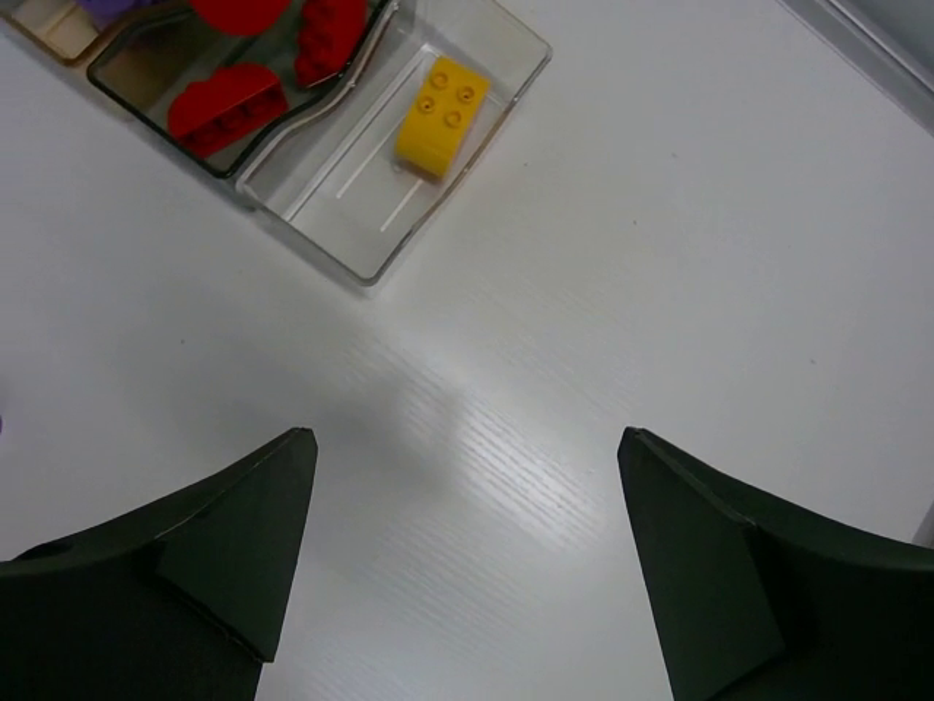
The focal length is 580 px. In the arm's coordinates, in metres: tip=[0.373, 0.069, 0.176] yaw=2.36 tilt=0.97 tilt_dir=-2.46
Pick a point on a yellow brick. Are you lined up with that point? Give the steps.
Yellow brick: at (448, 101)
Where the gripper would land if lowered vertically: (419, 428)
Offset right in the picture ≈ 0.011 m
Offset up in the picture ≈ 0.176 m
Picture right, in the arm's axes = (cos(yaw), sin(yaw)) = (cos(2.36), sin(2.36)) = (-0.710, 0.704)
Picture up, in the arm's axes = (-sin(yaw), cos(yaw)) = (-0.704, -0.710)
Move = offset right × picture right + offset up × picture up = 0.011 × (-0.710, 0.704) + 0.176 × (-0.704, -0.710) = (-0.132, -0.117) m
New position = tip + move = (0.373, 0.069) + (-0.132, -0.117) = (0.241, -0.048) m
Length of the move = √((-0.132)² + (-0.117)²) = 0.176 m
Lined up (within 0.02 m)? 0.176 ≥ 0.02, so no
